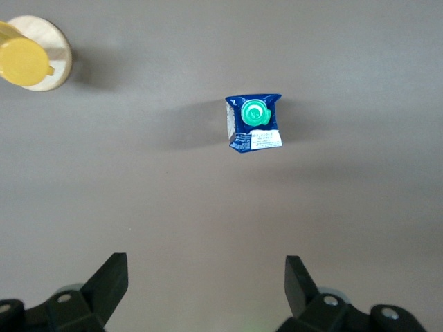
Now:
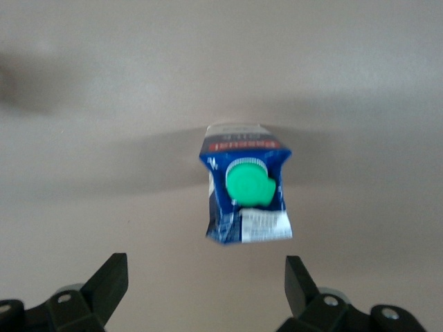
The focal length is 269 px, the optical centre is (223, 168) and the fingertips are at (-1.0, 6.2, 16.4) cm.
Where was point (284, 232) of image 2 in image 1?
[277, 142]
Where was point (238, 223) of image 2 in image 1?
[249, 139]
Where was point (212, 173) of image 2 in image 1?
[233, 108]
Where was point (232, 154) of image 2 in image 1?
[245, 97]
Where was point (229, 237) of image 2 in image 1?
[243, 147]
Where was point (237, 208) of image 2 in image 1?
[248, 130]
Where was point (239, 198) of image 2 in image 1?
[249, 123]
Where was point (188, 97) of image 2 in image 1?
[213, 77]
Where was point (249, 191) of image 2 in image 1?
[255, 118]
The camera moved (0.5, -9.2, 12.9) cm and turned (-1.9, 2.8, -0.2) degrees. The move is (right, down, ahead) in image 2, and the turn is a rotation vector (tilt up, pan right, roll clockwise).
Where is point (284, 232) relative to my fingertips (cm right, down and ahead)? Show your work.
In image 1: (277, 142)
Lens distortion: small
With the camera's turn undone = (277, 142) rotated by (1.9, -2.8, 0.2) degrees = (264, 133)
Disparity in y = 133 - 232 = -99 px
Pixels from centre = 133 - 168 = -35 px
Depth = (focal length × move down - pixels from centre × move ahead) / disparity = (269 × (-9.2) - (-35) × 12.9) / (-99) = (-2474.8 - (-451.5)) / (-99) = -2023.3 / (-99) = 20.4 cm
Right of the camera = (x - centre x) × depth / focal length = (284 - 223) × 20.4 / 269 = 4.6 cm
Down from the camera = (y - centre y) × depth / focal length = (232 - 168) × 20.4 / 269 = 4.9 cm
From the fingertips = (right, down, depth) - fingertips = (4.6, 4.9, 20.4) - (-1.0, 6.2, 16.4) = (5.6, -1.3, 4.0) cm
Would closing now pinch that exact spot? no
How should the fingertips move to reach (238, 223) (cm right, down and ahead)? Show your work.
In image 1: (249, 139)
Lens distortion: small
With the camera's turn undone = (249, 139) rotated by (1.9, -2.8, 0.2) degrees = (236, 130)
Disparity in y = 130 - 223 = -93 px
Pixels from centre = 130 - 168 = -38 px
Depth = (focal length × move down - pixels from centre × move ahead) / disparity = (269 × (-9.2) - (-38) × 12.9) / (-93) = (-2474.8 - (-490.2)) / (-93) = -1984.6 / (-93) = 21.3 cm
Right of the camera = (x - centre x) × depth / focal length = (238 - 223) × 21.3 / 269 = 1.2 cm
Down from the camera = (y - centre y) × depth / focal length = (223 - 168) × 21.3 / 269 = 4.4 cm
From the fingertips = (right, down, depth) - fingertips = (1.2, 4.4, 21.3) - (-1.0, 6.2, 16.4) = (2.2, -1.8, 4.9) cm
Would closing now pinch that exact spot? no
